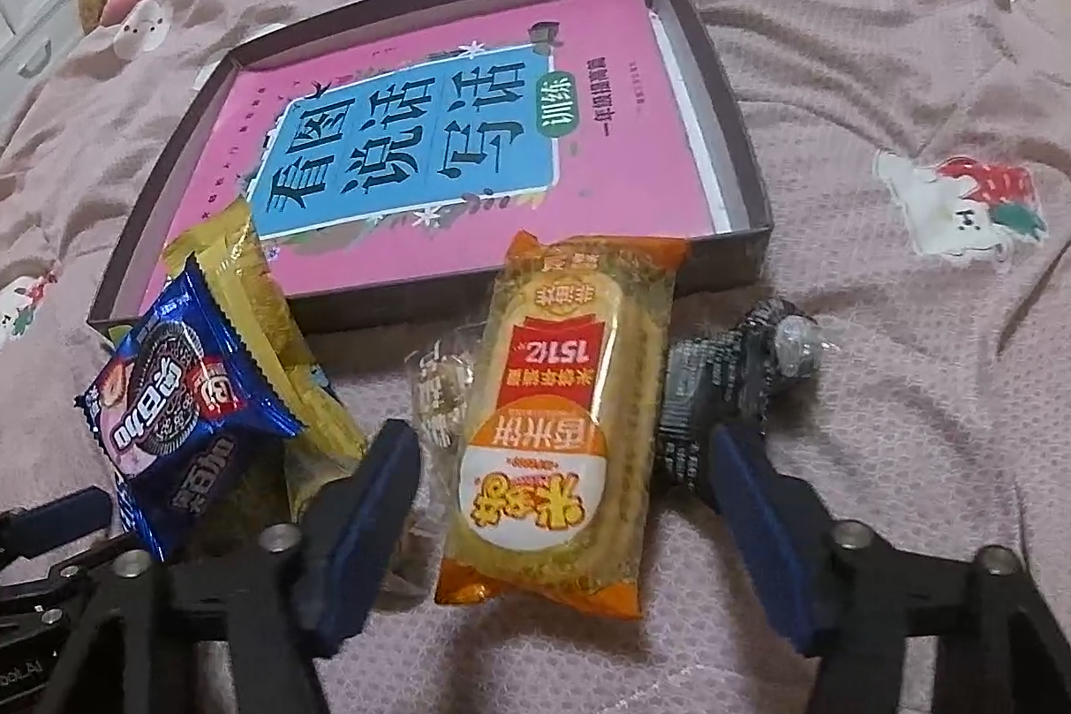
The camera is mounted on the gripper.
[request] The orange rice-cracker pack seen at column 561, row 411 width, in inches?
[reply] roughly 1.8 in
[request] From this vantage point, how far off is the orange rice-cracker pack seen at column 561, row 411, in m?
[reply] roughly 0.120 m
